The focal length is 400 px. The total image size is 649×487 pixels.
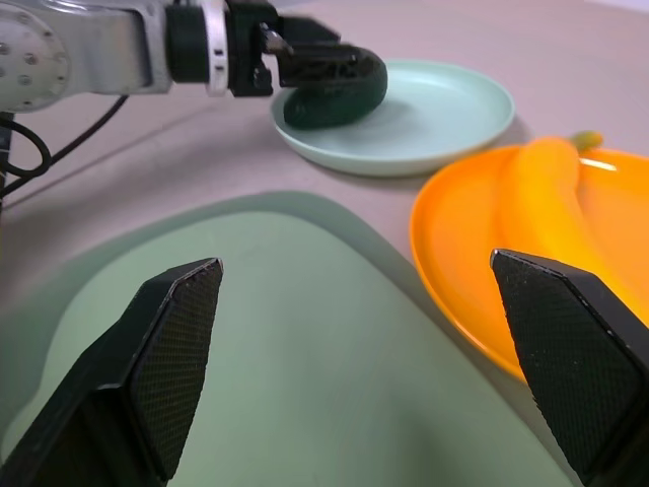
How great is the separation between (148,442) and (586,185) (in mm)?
299

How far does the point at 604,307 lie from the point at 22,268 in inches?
11.78

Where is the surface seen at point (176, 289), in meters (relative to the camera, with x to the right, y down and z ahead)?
(-0.026, 0.009, 0.074)

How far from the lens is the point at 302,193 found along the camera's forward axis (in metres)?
0.285

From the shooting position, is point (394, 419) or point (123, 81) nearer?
point (394, 419)

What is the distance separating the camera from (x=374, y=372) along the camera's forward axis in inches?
7.21

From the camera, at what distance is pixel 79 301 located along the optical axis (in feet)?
0.751

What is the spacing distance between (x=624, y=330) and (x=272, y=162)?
280 millimetres

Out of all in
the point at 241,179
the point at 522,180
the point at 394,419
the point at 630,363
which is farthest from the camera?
the point at 241,179

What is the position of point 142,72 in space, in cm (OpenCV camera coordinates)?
(-11.5, -11.2, 26.1)

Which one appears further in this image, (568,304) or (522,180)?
(522,180)

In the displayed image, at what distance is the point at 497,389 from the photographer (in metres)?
0.173

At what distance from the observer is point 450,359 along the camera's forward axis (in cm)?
18.4

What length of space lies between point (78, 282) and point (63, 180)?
0.129 metres

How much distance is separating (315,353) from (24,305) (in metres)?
0.173

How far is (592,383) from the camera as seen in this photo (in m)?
0.066

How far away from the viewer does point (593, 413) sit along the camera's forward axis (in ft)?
0.215

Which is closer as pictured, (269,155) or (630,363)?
(630,363)

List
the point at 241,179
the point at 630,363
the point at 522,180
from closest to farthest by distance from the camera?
the point at 630,363 < the point at 522,180 < the point at 241,179

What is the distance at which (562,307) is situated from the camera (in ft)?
0.242

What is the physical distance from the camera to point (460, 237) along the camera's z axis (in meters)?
0.233

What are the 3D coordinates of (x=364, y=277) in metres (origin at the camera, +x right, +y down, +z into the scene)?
(0.026, 0.019, 0.224)

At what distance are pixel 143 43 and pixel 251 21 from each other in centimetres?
7.1
